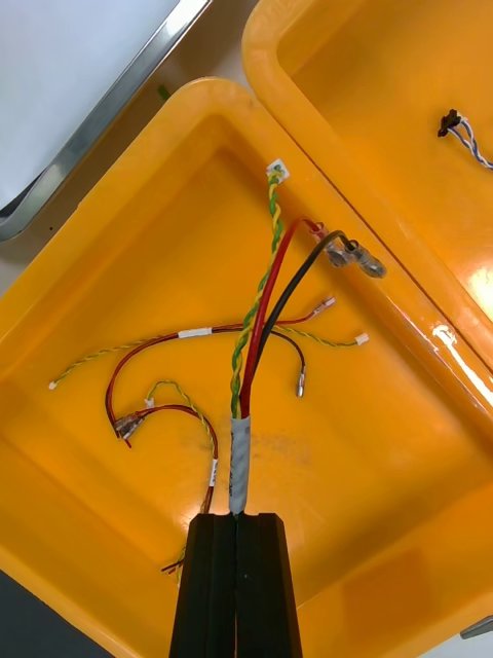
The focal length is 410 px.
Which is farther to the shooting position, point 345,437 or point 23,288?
point 345,437

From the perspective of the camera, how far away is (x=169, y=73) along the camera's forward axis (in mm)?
235

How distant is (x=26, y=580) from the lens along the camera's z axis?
0.258 meters

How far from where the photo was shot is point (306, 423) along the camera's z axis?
291 millimetres

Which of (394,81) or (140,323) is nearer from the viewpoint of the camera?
(394,81)

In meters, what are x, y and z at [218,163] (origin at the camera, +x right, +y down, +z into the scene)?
(-0.012, -0.100, 0.246)

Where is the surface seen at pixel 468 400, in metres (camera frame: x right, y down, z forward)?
(0.124, 0.038, 0.215)

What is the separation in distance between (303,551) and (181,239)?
10.25 inches

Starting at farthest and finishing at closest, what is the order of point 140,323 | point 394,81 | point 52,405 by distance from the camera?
point 52,405 > point 140,323 > point 394,81

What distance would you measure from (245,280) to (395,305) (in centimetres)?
9.9

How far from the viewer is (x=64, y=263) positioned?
202mm

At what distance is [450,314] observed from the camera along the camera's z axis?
20.0 centimetres

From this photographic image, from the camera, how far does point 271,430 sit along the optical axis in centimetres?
29.4

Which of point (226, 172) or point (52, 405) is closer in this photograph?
point (226, 172)

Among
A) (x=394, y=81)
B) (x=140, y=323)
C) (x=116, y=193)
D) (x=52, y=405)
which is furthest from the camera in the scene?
(x=52, y=405)

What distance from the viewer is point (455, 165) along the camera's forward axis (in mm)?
238

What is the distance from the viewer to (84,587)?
0.277 metres

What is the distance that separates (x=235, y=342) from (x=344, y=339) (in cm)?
7.3

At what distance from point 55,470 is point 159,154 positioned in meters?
0.251

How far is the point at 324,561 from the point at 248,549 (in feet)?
0.922

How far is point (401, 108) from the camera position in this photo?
23.2 cm

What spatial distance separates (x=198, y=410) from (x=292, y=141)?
188 millimetres

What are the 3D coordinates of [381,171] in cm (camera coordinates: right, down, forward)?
(8.6, -9.4, 24.2)
